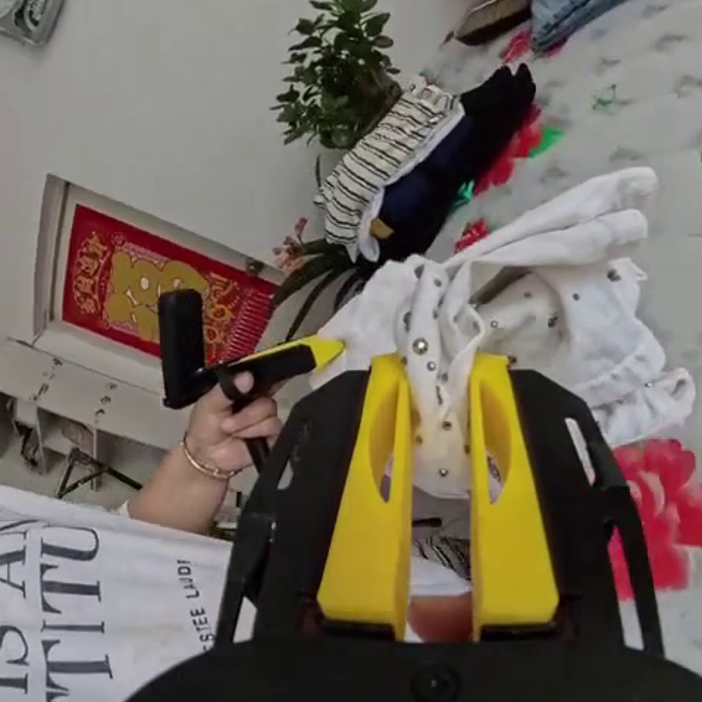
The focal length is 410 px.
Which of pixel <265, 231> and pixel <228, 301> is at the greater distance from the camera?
pixel <228, 301>

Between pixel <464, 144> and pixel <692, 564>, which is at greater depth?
Probably pixel <464, 144>.

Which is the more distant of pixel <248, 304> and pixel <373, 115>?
That's pixel <248, 304>.

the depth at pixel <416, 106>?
78.0 cm from the camera.

